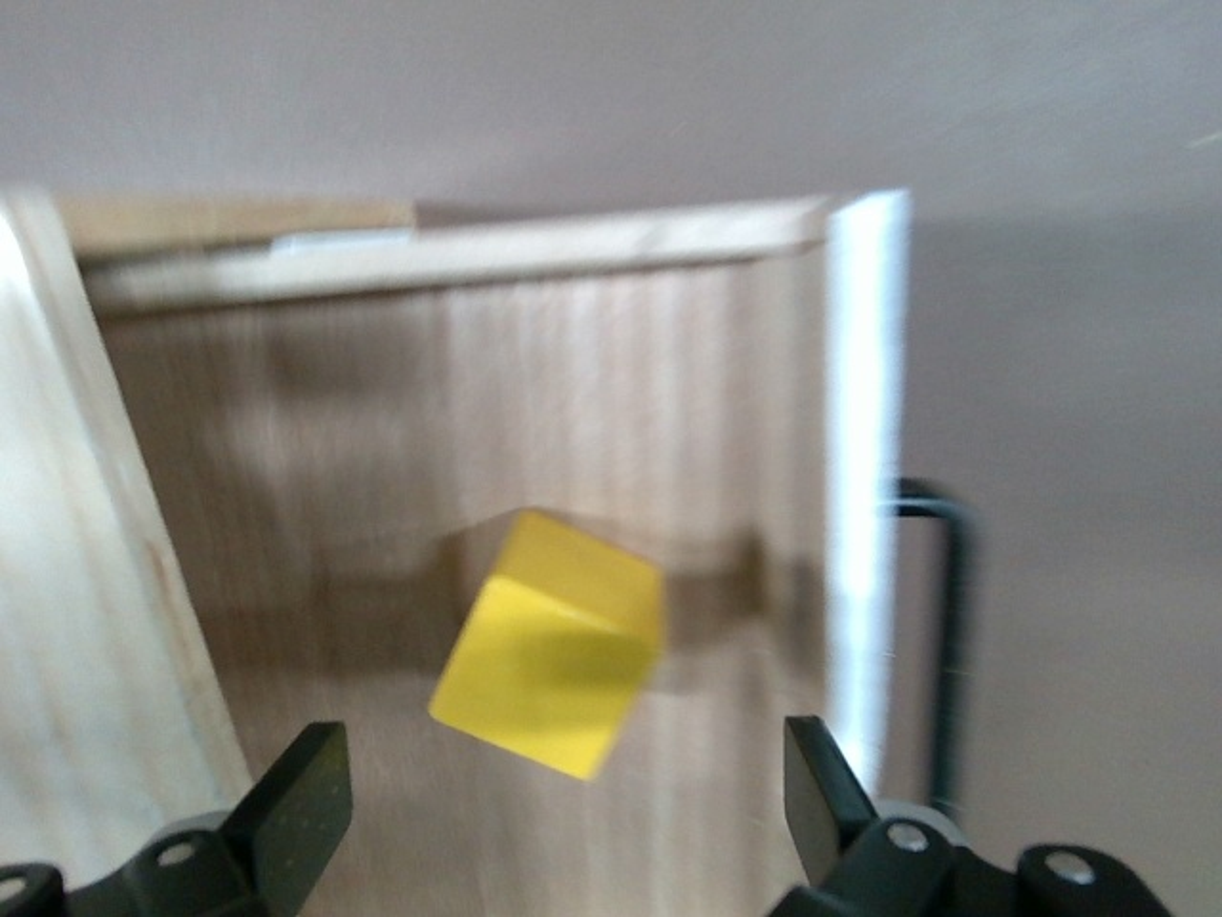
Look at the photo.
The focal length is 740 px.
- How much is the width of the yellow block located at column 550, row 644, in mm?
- 48 millimetres
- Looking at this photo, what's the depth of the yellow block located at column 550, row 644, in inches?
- 7.3 inches
